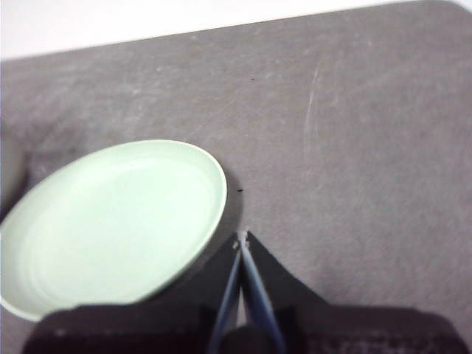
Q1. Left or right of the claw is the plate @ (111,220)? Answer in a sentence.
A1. For the plate @ (111,220), it's left.

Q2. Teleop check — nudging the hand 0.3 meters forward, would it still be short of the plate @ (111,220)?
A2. no

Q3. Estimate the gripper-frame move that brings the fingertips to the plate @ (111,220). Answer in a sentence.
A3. It's 0.119 meters to the left, 0.076 meters down and 0.154 meters forward in the gripper's frame.

